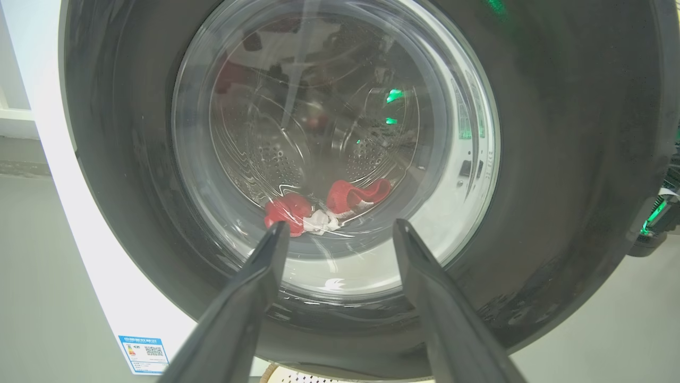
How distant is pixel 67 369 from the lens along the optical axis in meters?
0.42

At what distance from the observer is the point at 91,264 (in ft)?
1.06

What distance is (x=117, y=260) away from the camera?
1.056 feet

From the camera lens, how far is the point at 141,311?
363mm

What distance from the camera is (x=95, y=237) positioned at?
0.31 m
